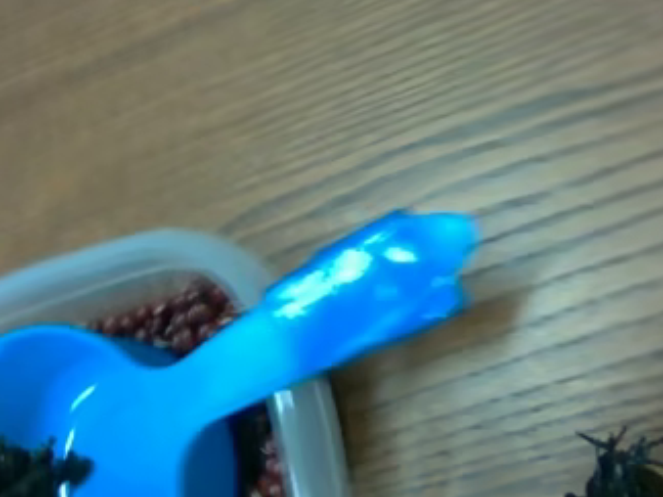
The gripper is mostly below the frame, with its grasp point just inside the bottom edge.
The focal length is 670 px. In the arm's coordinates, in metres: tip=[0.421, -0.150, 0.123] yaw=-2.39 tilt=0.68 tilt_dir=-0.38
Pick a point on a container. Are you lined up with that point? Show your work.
Container: at (107, 277)
Going straight down, the gripper lands at: (458, 416)
Gap right in the image: about -0.088 m
Gap up in the image: about 0.040 m
Image right, in the arm's axes = (cos(yaw), sin(yaw)) = (cos(-2.39), sin(-2.39)) = (-0.731, -0.683)
Image up, in the arm's axes = (-sin(yaw), cos(yaw)) = (0.683, -0.731)
Move = gap right * image right + gap up * image up = -0.088 * (-0.731, -0.683) + 0.040 * (0.683, -0.731) = (0.092, 0.031) m
Goal = tip + move = (0.421, -0.150) + (0.092, 0.031) = (0.513, -0.119) m
Distance to move = sqrt(0.092^2 + 0.031^2) = 0.097 m
Lined up (within 0.02 m)? 0.097 >= 0.02, so no
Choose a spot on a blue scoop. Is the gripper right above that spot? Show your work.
Blue scoop: at (56, 383)
Going straight down, the gripper lands at: (458, 416)
Gap right in the image: about -0.104 m
Gap up in the image: about 0.011 m
Image right, in the arm's axes = (cos(yaw), sin(yaw)) = (cos(-2.39), sin(-2.39)) = (-0.731, -0.683)
Image up, in the arm's axes = (-sin(yaw), cos(yaw)) = (0.683, -0.731)
Move = gap right * image right + gap up * image up = -0.104 * (-0.731, -0.683) + 0.011 * (0.683, -0.731) = (0.084, 0.063) m
Goal = tip + move = (0.421, -0.150) + (0.084, 0.063) = (0.505, -0.087) m
Distance to move = sqrt(0.084^2 + 0.063^2) = 0.105 m
Lined up (within 0.02 m)? 0.105 >= 0.02, so no
